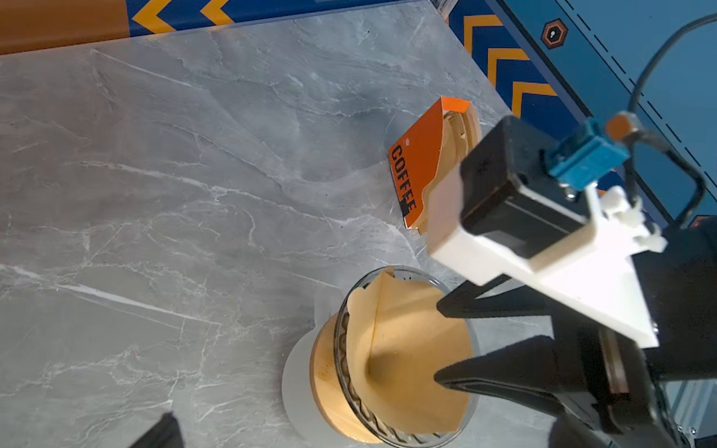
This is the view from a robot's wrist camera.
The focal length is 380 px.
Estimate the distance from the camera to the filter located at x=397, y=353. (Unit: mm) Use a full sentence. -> In this image, the depth of the filter located at x=397, y=353 is roughly 291 mm.
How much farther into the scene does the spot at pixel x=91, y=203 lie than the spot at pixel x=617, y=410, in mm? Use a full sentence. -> Along the depth axis, the spot at pixel x=91, y=203 lies beyond the spot at pixel x=617, y=410 by 219 mm.
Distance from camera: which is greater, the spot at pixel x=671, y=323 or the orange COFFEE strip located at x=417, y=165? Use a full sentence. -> Measured from the camera, the farther of the spot at pixel x=671, y=323 and the orange COFFEE strip located at x=417, y=165 is the orange COFFEE strip located at x=417, y=165.
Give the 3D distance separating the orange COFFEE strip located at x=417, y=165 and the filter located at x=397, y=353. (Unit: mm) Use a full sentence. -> From the orange COFFEE strip located at x=417, y=165 to the filter located at x=397, y=353 it is 248 mm.
